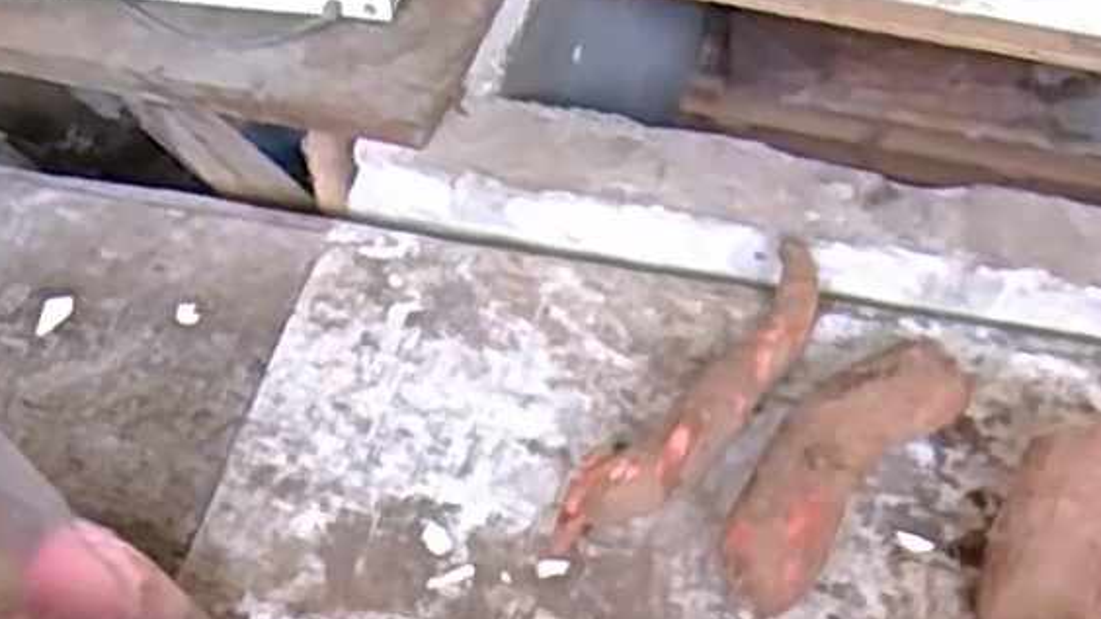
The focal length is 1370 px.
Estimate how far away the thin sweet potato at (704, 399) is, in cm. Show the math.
Edge pixels: (816, 267), (556, 555)
True size ≈ 19.4 cm
Size in the image = sqrt((816 - 556)^2 + (555 - 267)^2) = 388 px
Depth = focal length * true size / size in the image = 1370 * 19.4 / 388 = 68.5 cm
